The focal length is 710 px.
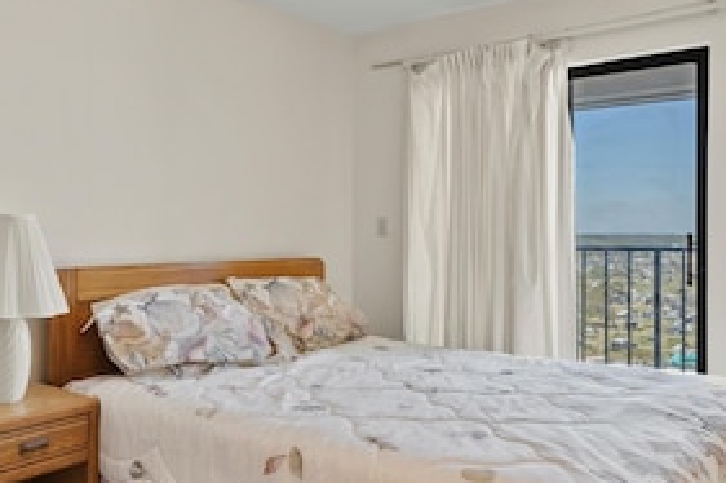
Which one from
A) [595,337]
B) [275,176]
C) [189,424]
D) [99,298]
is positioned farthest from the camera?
[595,337]

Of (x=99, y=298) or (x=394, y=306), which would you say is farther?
(x=394, y=306)

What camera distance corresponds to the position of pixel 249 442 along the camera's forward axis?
2.09 meters

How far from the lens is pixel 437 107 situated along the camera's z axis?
4303 mm

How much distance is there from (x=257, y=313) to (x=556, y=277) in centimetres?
158

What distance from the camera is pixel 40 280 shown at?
2261 mm

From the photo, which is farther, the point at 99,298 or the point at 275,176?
the point at 275,176

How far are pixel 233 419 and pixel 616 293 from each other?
3.29m

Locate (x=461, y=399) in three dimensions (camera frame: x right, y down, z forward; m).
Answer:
(0.30, 0.53, 2.53)

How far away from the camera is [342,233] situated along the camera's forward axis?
15.4 ft

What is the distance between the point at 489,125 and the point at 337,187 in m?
1.03

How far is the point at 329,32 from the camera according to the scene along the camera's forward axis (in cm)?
457

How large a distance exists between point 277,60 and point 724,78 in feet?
7.08

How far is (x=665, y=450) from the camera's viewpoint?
2063 millimetres

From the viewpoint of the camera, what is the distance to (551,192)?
156 inches

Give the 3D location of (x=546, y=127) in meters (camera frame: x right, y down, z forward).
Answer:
(0.88, -0.58, 3.97)

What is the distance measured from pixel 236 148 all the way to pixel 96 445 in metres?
1.90

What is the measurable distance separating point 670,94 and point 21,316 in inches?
140

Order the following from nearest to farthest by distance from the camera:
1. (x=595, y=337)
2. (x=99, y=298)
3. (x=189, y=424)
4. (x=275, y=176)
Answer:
(x=189, y=424) < (x=99, y=298) < (x=275, y=176) < (x=595, y=337)

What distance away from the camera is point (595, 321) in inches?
195

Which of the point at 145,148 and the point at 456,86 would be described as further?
the point at 456,86

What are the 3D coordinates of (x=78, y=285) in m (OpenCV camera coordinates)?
(-1.19, 0.18, 2.77)

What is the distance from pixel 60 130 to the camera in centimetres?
276
